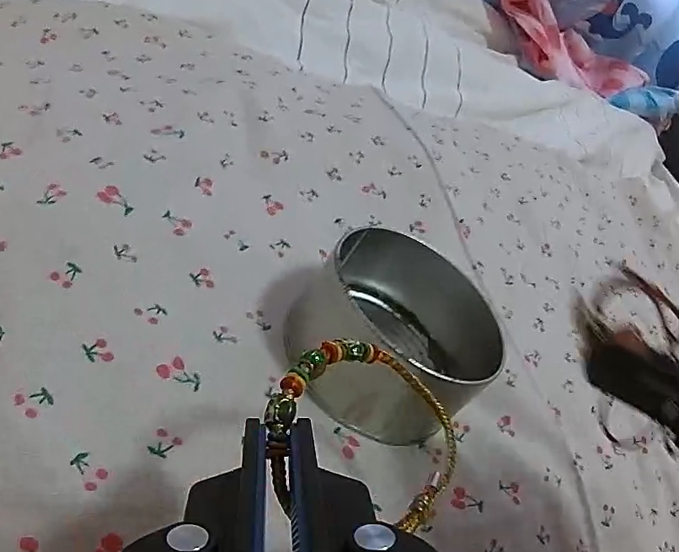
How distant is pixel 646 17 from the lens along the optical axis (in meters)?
1.016

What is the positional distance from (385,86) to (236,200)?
13.50 inches

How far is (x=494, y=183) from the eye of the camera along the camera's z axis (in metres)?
0.470

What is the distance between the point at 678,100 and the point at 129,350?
1.277 meters

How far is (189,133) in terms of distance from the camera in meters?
0.295

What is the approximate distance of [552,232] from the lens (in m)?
0.476

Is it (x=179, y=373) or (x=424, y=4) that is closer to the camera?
(x=179, y=373)

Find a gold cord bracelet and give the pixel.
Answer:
(429,411)

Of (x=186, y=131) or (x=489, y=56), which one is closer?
(x=186, y=131)

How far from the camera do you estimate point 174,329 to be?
20.5 cm

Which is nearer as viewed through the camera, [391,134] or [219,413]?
[219,413]

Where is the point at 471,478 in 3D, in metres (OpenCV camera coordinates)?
(0.067, 0.098, 0.238)

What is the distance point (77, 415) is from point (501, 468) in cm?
20.7

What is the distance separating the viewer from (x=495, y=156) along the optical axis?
0.510m

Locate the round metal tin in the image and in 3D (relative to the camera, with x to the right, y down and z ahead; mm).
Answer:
(438, 312), at (54, 19, 282)

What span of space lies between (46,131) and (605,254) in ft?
1.724

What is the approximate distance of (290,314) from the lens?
252 mm

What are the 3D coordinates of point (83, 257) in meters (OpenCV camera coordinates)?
(-0.104, -0.009, 0.195)

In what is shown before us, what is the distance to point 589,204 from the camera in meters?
0.586
